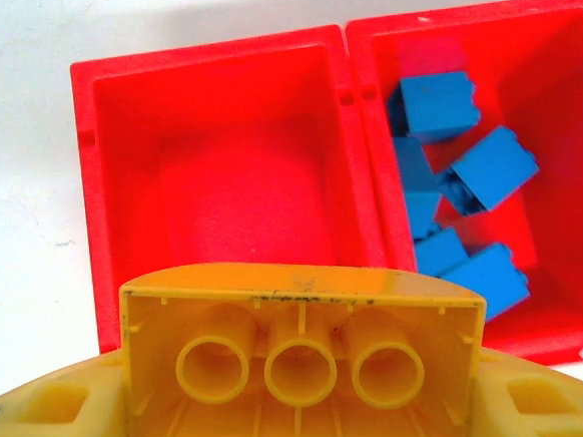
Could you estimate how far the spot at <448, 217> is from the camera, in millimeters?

243

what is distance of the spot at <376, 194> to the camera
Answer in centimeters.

16.9

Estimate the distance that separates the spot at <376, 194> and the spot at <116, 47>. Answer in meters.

0.199

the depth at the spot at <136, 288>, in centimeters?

6.6

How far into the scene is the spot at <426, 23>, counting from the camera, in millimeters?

177

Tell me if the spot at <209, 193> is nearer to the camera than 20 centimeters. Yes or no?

no

